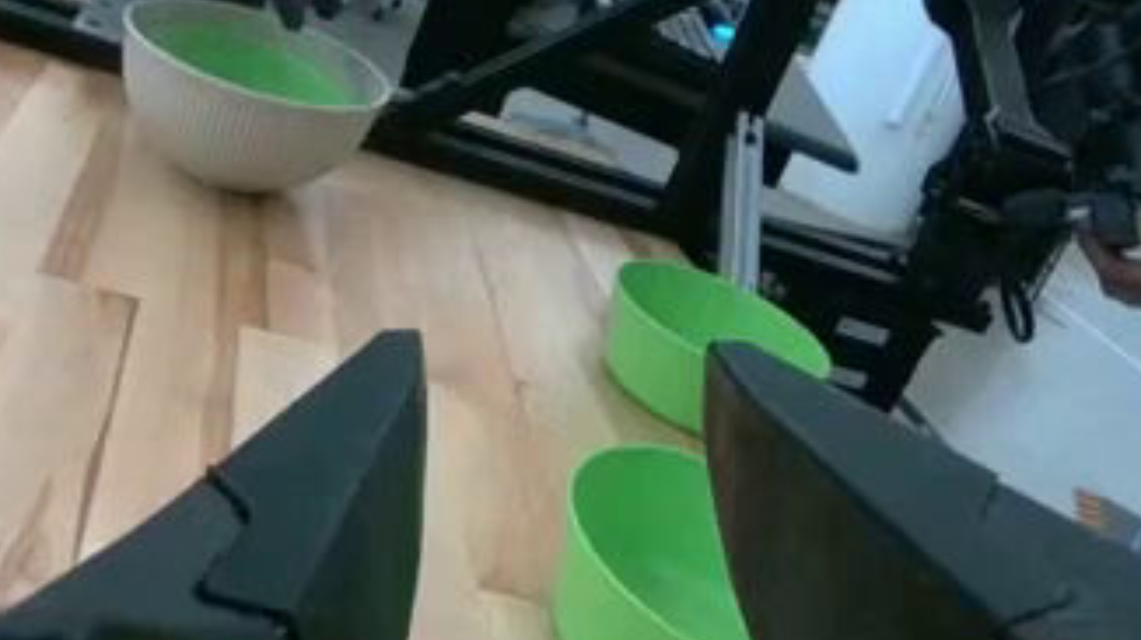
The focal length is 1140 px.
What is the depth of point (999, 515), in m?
0.070
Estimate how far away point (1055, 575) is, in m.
0.063
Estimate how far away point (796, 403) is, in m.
0.089
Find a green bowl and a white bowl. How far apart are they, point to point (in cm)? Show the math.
Green bowl: pixel (645, 337), depth ≈ 56.4 cm
White bowl: pixel (257, 141), depth ≈ 57.3 cm
Offset in the image plane ≈ 21.8 cm
Depth offset = 57.3 - 56.4 = 0.9 cm
Total distance = sqrt(offset in the image plane^2 + depth offset^2) = sqrt(21.8^2 + 0.9^2) = 21.8 cm
